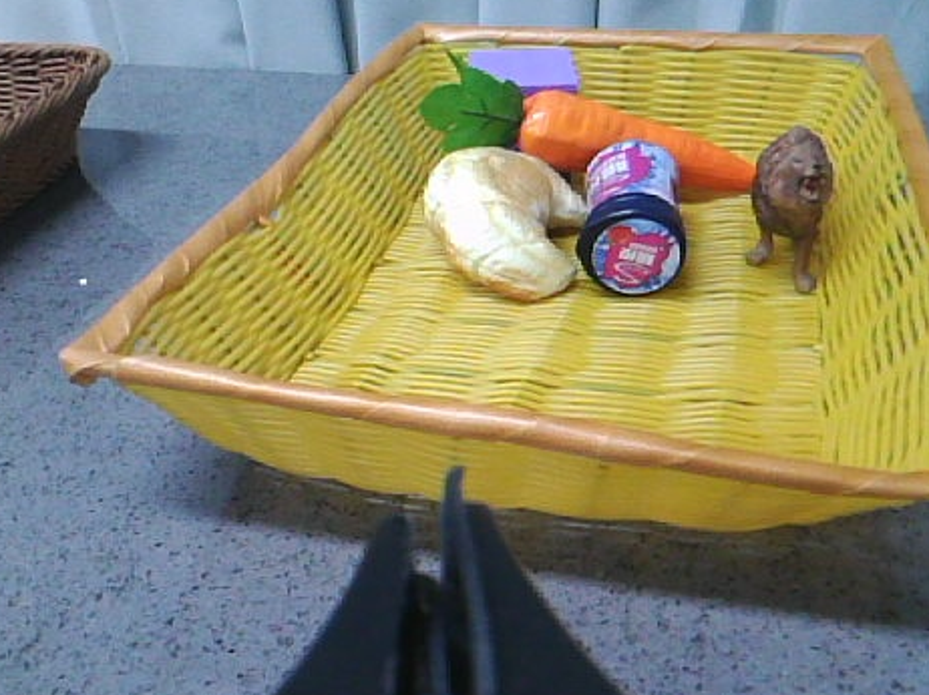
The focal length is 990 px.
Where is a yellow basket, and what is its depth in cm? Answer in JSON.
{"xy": [310, 334], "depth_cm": 44.4}
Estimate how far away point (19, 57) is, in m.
0.652
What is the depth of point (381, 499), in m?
0.373
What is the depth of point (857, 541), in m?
0.343
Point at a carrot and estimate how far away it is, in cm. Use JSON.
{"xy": [566, 129], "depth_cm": 51.3}
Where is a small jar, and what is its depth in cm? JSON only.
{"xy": [632, 248], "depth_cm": 45.2}
